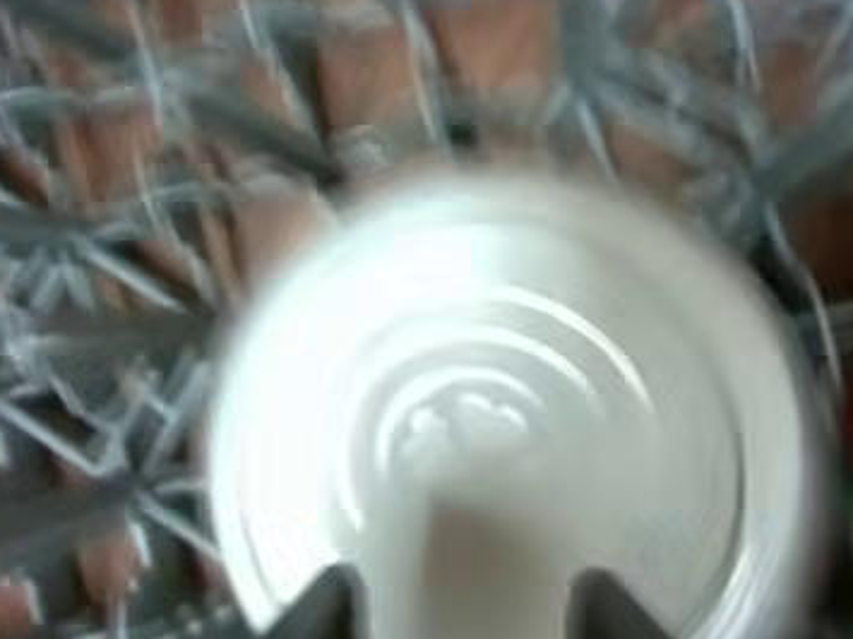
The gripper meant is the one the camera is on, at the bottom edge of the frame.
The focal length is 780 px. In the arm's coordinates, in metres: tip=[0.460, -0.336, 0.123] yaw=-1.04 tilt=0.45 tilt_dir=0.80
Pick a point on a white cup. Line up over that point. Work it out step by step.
White cup: at (520, 423)
Spot straight below the gripper: (484, 551)
Error right in the picture ~ 0.005 m
Error up in the picture ~ 0.019 m
Picture right, in the arm's axes = (cos(yaw), sin(yaw)) = (cos(-1.04), sin(-1.04)) = (0.506, -0.862)
Picture up, in the arm's axes = (-sin(yaw), cos(yaw)) = (0.862, 0.506)
Move = error right * picture right + error up * picture up = 0.005 * (0.506, -0.862) + 0.019 * (0.862, 0.506) = (0.019, 0.005) m
Target = tip + move = (0.460, -0.336) + (0.019, 0.005) = (0.479, -0.331) m
Distance to move = sqrt(0.019**2 + 0.005**2) = 0.01965 m
Lined up already (within 0.02 m)? 0.01965 < 0.02, so yes
